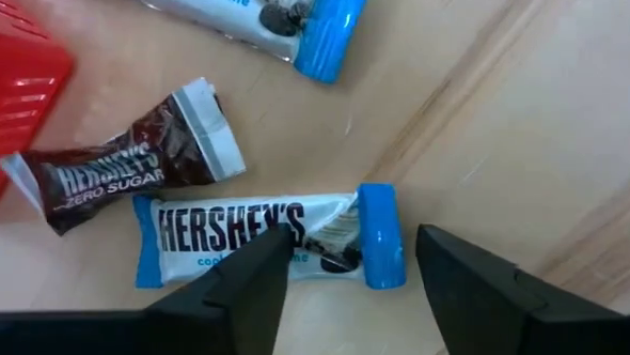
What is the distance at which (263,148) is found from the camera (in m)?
0.11

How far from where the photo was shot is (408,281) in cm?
11.2

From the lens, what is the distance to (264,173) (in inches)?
4.48

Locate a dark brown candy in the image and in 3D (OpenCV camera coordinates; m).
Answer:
(128, 175), at (-0.059, 0.000, 0.111)

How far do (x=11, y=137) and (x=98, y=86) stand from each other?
0.04 m

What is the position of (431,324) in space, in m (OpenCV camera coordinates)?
(0.039, 0.049, 0.113)

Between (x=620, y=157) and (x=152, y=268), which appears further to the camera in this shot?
(x=152, y=268)

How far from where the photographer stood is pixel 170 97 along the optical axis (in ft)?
0.35

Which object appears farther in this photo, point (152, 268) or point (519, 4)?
point (152, 268)

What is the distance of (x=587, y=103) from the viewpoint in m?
0.09

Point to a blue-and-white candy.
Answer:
[246,234]

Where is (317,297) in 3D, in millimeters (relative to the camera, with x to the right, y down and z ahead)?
(1, 42, 120)

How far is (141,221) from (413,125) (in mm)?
97

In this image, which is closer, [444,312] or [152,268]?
[444,312]

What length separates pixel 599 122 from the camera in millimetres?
91

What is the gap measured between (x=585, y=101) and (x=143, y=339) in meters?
0.11

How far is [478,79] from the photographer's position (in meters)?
0.10

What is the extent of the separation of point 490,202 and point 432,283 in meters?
0.03

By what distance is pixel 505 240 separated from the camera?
0.10 metres
